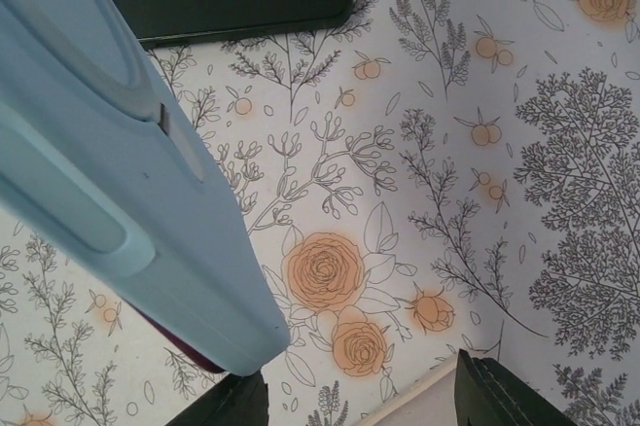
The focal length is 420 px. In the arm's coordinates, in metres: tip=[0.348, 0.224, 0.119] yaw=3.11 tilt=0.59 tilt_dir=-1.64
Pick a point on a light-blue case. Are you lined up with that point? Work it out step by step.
Light-blue case: at (75, 141)
Spot straight below the gripper: (368, 339)
Offset right in the image ~ -0.035 m
Offset up in the image ~ 0.038 m
Image right, in the arm's axes = (cos(yaw), sin(yaw)) = (cos(3.11), sin(3.11)) = (-1.000, 0.032)
Image up, in the arm's axes = (-sin(yaw), cos(yaw)) = (-0.032, -1.000)
Move = offset right * image right + offset up * image up = -0.035 * (-1.000, 0.032) + 0.038 * (-0.032, -1.000) = (0.034, -0.039) m
New position = tip + move = (0.348, 0.224) + (0.034, -0.039) = (0.382, 0.185) m
Length of the move = sqrt(0.034**2 + (-0.039)**2) = 0.052 m
Lined up (within 0.02 m)? 0.052 >= 0.02, so no
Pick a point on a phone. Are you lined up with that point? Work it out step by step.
Phone: at (166, 21)
Spot straight below the gripper: (368, 339)
Offset right in the image ~ -0.105 m
Offset up in the image ~ 0.163 m
Image right, in the arm's axes = (cos(yaw), sin(yaw)) = (cos(3.11), sin(3.11)) = (-1.000, 0.032)
Image up, in the arm's axes = (-sin(yaw), cos(yaw)) = (-0.032, -1.000)
Move = offset right * image right + offset up * image up = -0.105 * (-1.000, 0.032) + 0.163 * (-0.032, -1.000) = (0.100, -0.166) m
New position = tip + move = (0.348, 0.224) + (0.100, -0.166) = (0.448, 0.058) m
Length of the move = sqrt(0.100**2 + (-0.166)**2) = 0.194 m
Lined up (within 0.02 m)? 0.194 >= 0.02, so no
